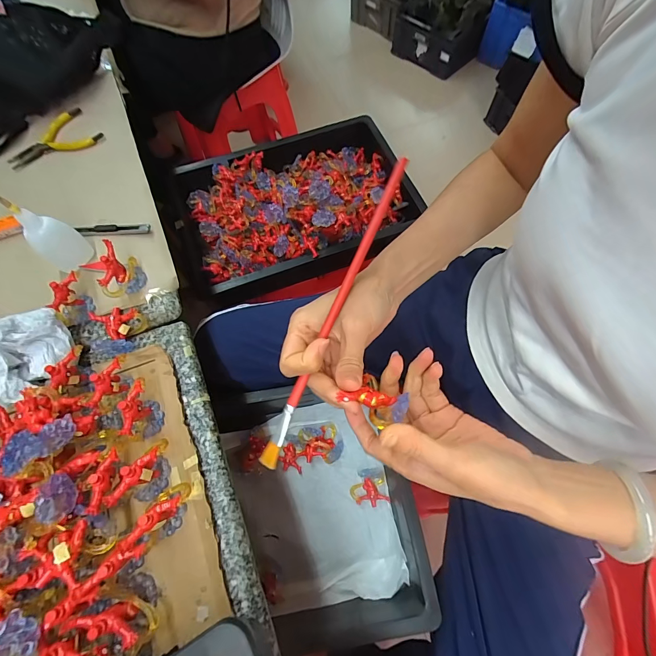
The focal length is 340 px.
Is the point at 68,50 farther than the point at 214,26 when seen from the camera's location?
No

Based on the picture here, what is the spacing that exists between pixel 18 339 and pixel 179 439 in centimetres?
17.1

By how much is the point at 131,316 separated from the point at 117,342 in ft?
0.111

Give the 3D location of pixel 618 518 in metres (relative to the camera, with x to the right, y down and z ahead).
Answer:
(0.194, 0.127, 0.228)

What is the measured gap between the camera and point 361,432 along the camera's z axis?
288 millimetres

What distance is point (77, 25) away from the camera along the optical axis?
1.786 ft

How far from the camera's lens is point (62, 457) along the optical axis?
310 millimetres

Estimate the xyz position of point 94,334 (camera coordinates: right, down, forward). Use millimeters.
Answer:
(-260, 7, 380)

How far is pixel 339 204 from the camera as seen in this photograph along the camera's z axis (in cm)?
59.1

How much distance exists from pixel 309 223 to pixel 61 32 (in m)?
0.481

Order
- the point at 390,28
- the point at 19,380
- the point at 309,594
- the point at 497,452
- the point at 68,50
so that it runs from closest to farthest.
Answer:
the point at 497,452 → the point at 19,380 → the point at 309,594 → the point at 68,50 → the point at 390,28

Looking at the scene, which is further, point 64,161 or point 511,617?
point 64,161

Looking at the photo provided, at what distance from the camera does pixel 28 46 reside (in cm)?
52.7

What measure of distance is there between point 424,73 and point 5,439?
2.030m

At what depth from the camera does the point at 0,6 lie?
487mm

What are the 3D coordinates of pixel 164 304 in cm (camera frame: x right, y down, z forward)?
(-18.8, -2.6, 39.0)

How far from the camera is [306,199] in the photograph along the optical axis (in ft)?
2.003

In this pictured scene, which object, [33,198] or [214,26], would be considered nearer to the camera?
[33,198]

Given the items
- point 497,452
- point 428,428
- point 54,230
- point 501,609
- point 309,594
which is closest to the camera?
point 497,452

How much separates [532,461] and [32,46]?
2.797 ft

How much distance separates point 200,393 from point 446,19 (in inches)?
80.51

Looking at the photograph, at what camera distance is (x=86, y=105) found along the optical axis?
1.744ft

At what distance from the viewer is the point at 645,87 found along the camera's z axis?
6.71 inches
